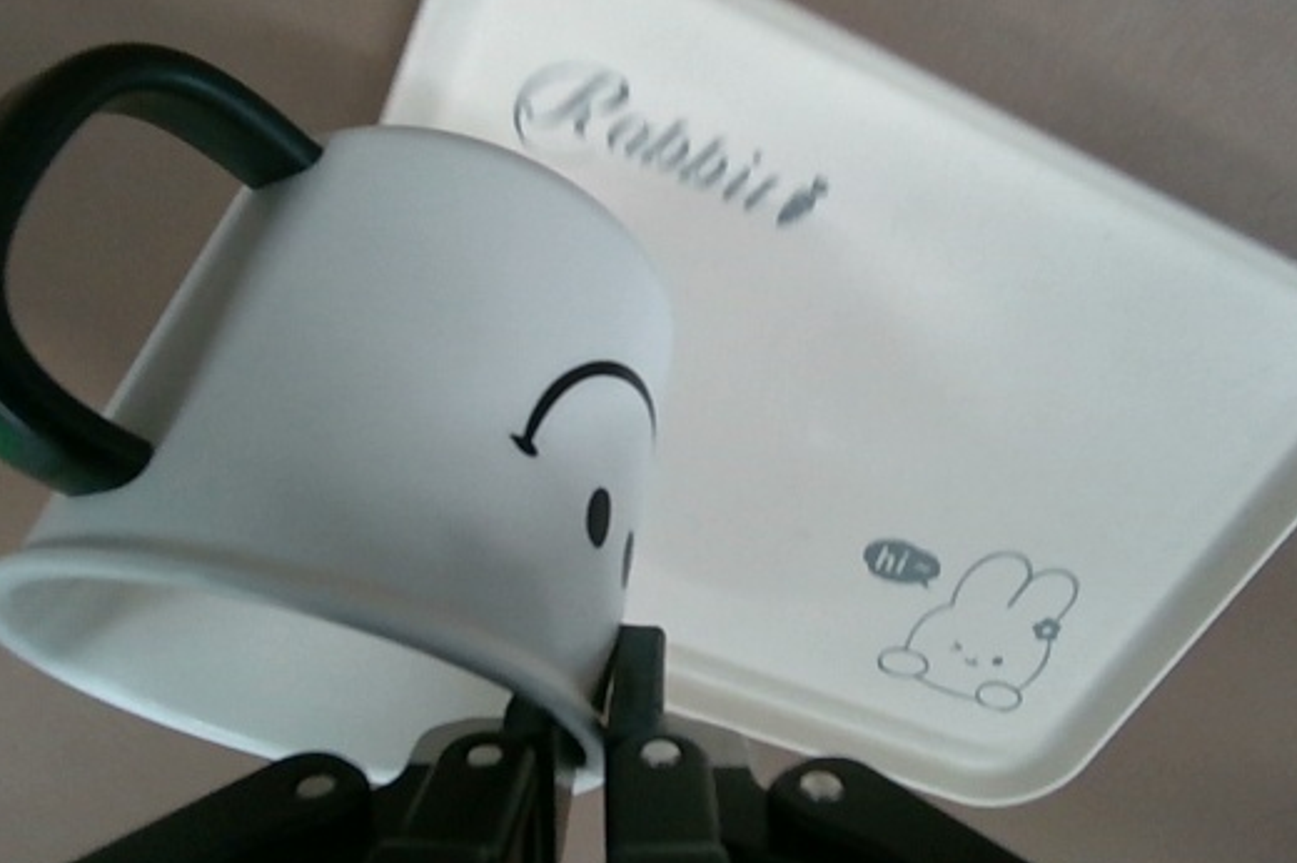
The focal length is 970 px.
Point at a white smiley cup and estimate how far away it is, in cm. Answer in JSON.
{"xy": [340, 525], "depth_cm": 12.3}
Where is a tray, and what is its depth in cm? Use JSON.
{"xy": [1006, 412], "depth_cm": 29.9}
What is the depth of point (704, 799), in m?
0.109
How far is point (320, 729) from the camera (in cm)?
18.7
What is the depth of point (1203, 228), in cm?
27.5
